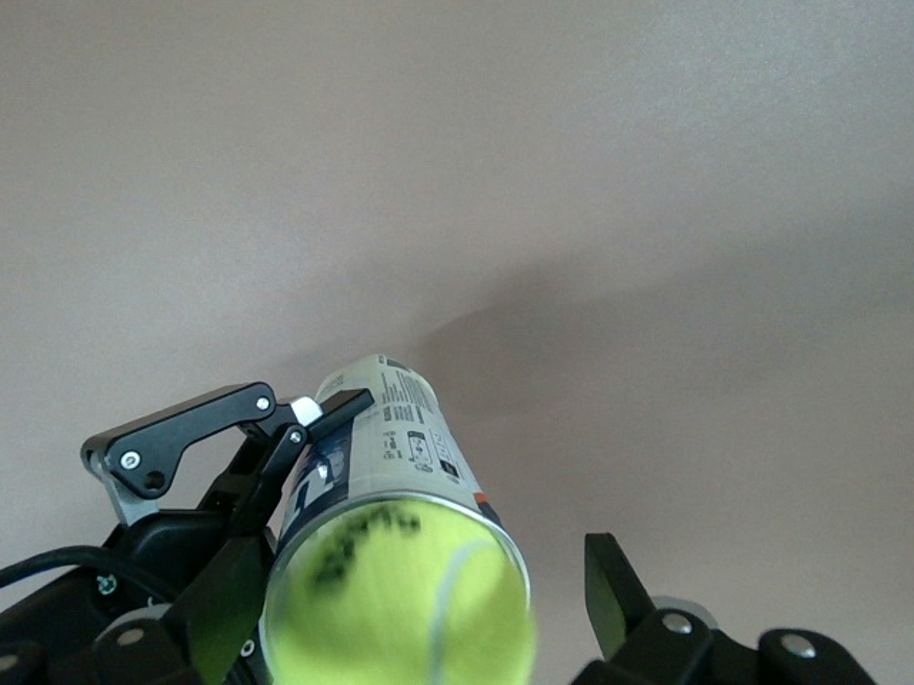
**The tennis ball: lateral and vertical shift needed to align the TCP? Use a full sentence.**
For the TCP to aim directly at the tennis ball, the required in-plane correction is 5 millimetres left and 4 millimetres down.

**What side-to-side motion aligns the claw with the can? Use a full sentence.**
Measured left/right from the fingertips, the can sits 10 millimetres left.

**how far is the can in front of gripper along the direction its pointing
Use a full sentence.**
The along-axis distance from the fingertips to the can works out to 11 millimetres.

